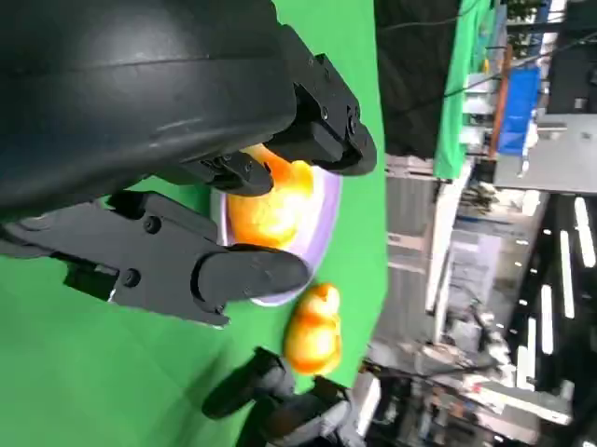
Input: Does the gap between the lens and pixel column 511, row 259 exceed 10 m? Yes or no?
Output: no
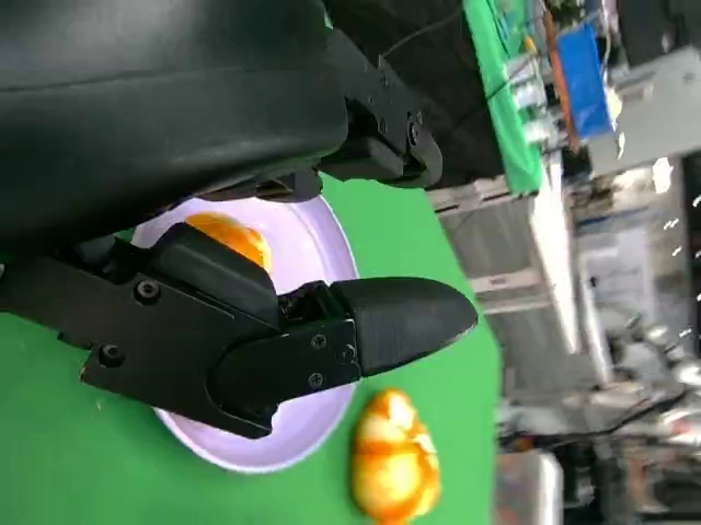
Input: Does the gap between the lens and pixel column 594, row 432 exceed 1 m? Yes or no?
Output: yes
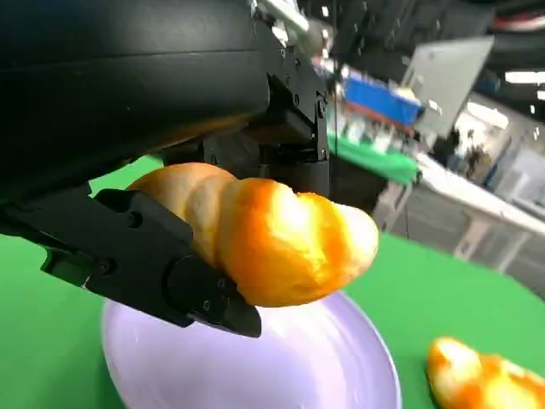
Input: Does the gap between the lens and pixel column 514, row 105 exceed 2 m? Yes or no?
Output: yes
